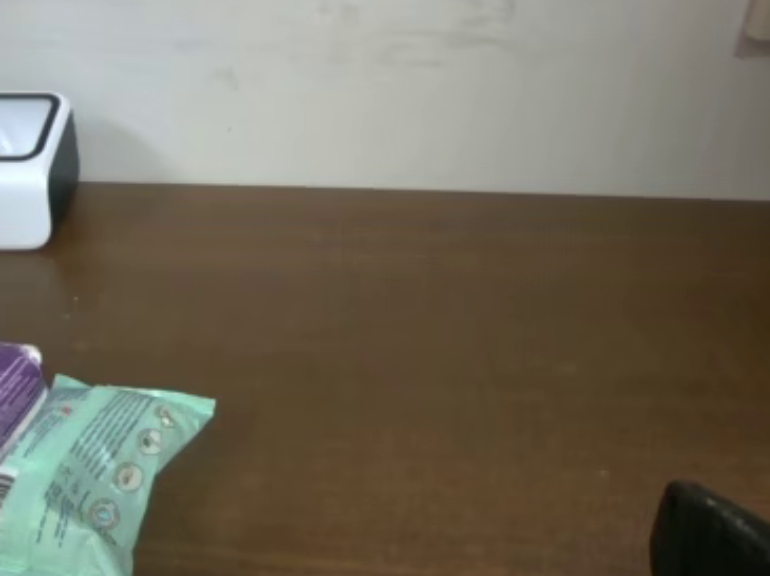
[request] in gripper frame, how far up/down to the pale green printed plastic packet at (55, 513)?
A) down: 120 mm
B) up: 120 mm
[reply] A
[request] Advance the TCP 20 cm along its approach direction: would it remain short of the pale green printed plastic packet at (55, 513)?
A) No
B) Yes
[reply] A
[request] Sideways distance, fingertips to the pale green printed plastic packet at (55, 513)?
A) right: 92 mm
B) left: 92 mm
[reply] B
